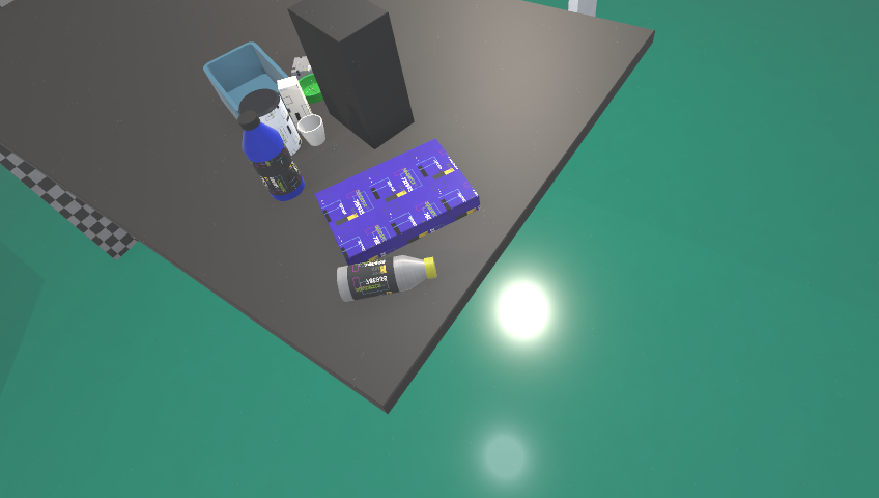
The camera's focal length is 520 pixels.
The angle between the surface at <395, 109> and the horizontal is 90 degrees.
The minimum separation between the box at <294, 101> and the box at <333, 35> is 3.1 centimetres.
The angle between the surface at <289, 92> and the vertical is 1 degree.
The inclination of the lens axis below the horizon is 54 degrees.
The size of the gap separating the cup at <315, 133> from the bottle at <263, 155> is 6.6 centimetres.
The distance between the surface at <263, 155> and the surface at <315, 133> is 15.1 centimetres.
